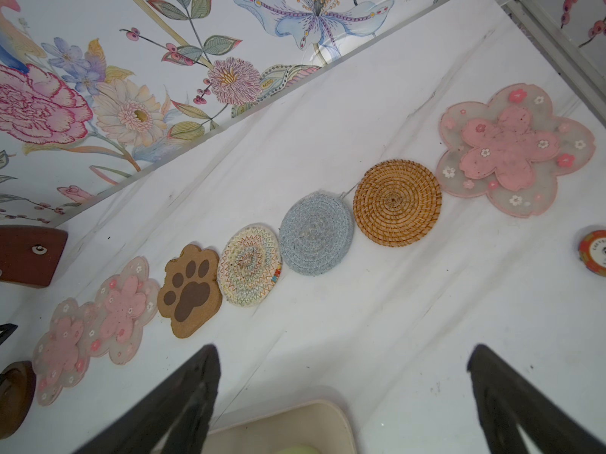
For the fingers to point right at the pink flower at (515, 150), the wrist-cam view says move up.
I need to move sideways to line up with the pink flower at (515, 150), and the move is 0.20 m to the right.
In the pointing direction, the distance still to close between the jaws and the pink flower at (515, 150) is 0.22 m.
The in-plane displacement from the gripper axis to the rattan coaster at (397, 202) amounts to 0.07 m to the right and 0.04 m down.
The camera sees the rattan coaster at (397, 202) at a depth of 0.31 m.
